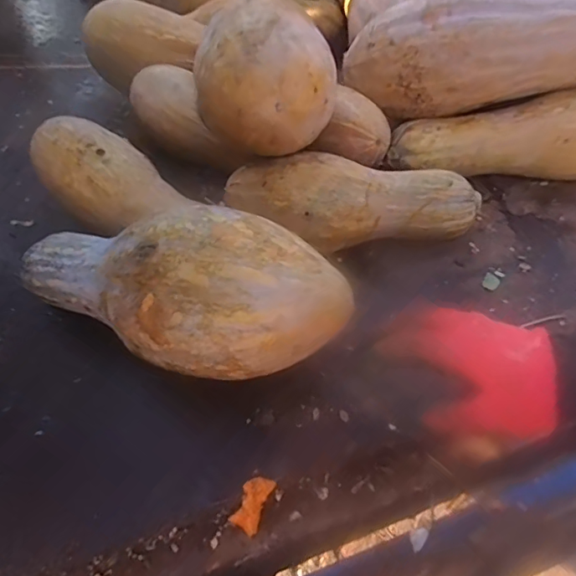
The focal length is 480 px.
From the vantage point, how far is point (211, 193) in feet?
2.361

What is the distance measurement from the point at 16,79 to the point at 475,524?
112.9cm

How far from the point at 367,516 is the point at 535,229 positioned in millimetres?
416

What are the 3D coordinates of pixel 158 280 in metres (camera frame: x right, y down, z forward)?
(-0.108, -0.007, 0.401)

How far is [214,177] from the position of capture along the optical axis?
0.724 meters

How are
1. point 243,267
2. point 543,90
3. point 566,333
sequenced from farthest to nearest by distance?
point 543,90 → point 566,333 → point 243,267

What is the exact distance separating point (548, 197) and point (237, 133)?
17.13 inches

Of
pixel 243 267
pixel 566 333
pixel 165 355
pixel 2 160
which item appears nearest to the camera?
pixel 243 267

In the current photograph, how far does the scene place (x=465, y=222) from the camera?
1.853 feet

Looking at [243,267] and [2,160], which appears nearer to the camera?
[243,267]

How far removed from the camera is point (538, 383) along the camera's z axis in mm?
304

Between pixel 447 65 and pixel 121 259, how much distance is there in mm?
460

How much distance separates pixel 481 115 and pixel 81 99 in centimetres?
73.9

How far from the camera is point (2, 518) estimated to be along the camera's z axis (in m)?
0.426

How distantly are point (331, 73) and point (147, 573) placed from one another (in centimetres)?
50.4

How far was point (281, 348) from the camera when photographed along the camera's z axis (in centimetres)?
40.1

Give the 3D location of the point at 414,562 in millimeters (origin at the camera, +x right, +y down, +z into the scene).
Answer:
(112, 243, 426)

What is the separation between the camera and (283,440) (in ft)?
1.493

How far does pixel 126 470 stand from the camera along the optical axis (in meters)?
0.520

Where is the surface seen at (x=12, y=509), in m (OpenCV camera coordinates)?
(-0.248, 0.199, 0.433)

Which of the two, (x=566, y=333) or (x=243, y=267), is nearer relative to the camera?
(x=243, y=267)

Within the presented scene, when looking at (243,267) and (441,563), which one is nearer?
(243,267)

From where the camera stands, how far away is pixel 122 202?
1.853 ft
